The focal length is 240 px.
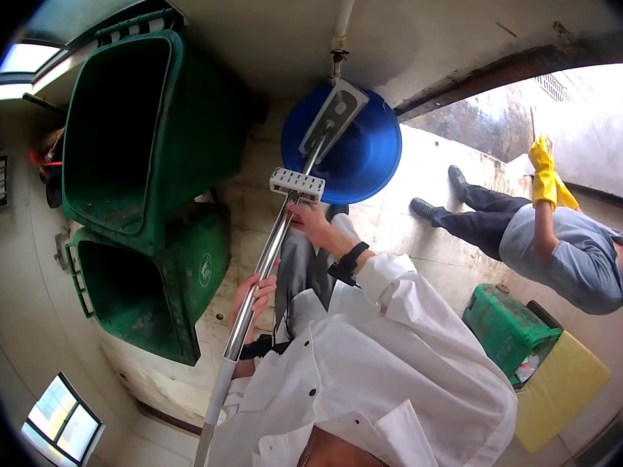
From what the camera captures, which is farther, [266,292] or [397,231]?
[397,231]

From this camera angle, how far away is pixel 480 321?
4.691 ft

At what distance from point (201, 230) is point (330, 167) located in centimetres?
80.3

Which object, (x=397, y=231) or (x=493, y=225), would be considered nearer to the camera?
(x=493, y=225)

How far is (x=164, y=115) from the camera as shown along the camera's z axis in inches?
17.36

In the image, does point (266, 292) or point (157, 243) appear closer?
point (266, 292)

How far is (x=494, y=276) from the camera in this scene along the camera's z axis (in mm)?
1669

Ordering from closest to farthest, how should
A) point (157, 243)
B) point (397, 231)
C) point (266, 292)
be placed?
1. point (266, 292)
2. point (157, 243)
3. point (397, 231)

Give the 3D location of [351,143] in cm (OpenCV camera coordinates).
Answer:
(22.7, -52.6, 130.8)

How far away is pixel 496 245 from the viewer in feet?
2.71

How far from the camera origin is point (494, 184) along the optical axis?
1.42 m

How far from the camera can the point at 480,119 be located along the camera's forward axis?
128.3 centimetres

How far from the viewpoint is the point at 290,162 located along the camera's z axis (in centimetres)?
96.2

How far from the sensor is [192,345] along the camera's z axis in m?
0.81

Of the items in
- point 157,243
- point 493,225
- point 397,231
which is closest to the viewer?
point 157,243

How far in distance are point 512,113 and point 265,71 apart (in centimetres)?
195.4

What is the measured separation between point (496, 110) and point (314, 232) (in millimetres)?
1891

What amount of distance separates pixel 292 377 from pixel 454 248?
168.8 centimetres

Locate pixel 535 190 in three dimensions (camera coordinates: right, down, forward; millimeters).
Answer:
(738, -145, 516)

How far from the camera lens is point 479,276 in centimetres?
165.4

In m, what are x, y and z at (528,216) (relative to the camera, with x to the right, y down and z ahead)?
(0.812, -0.063, 0.613)

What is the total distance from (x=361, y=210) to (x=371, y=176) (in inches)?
18.46

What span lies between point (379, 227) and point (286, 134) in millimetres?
926
